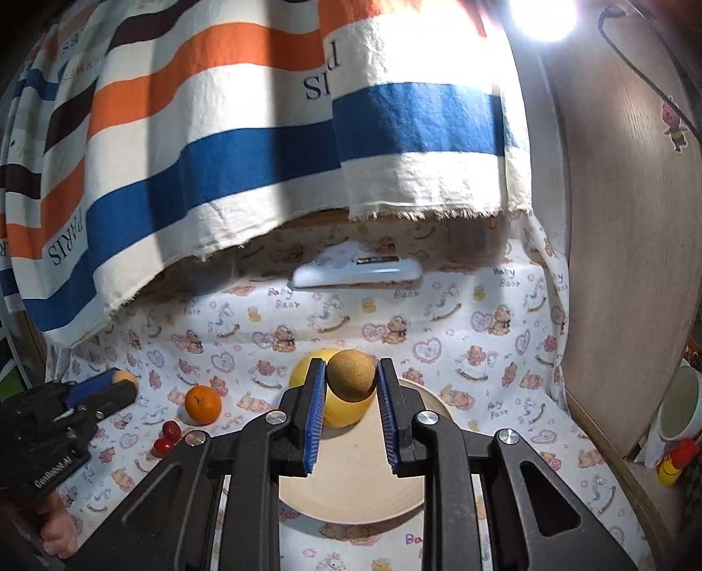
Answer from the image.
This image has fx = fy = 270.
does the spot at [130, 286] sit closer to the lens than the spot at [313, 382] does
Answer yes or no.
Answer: No
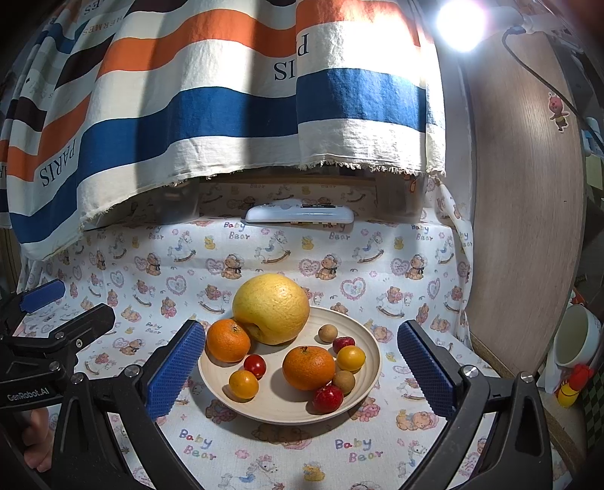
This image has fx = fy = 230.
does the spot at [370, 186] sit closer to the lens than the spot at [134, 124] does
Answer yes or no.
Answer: No
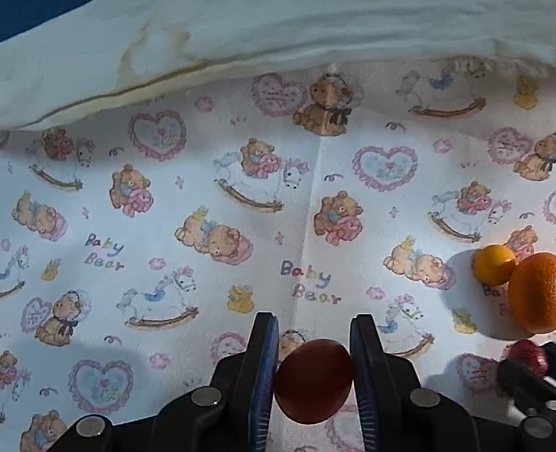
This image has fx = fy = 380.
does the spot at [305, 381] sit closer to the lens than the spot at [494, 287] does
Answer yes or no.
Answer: Yes
